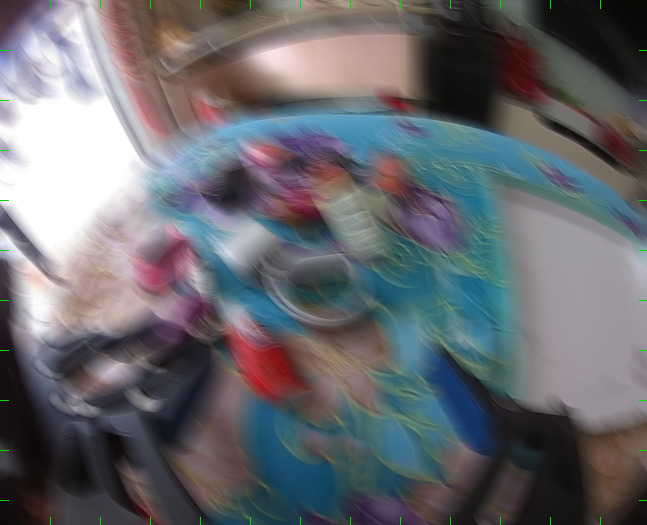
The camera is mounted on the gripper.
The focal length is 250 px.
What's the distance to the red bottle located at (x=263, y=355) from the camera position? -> 13.0 cm from the camera.
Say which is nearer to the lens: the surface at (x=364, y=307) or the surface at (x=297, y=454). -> Looks like the surface at (x=297, y=454).
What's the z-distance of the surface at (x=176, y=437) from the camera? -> It's roughly 6.0 cm from the lens.
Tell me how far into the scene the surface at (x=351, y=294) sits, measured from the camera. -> The depth is 16.9 cm.
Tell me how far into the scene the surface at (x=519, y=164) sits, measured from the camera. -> Maybe 23.2 cm.
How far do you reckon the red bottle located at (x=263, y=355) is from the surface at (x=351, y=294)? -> They're about 7.3 cm apart.
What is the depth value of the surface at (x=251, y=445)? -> Around 11.7 cm.
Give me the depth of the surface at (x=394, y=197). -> 20.9 cm, roughly.
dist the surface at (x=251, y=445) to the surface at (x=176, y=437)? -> roughly 7.3 cm
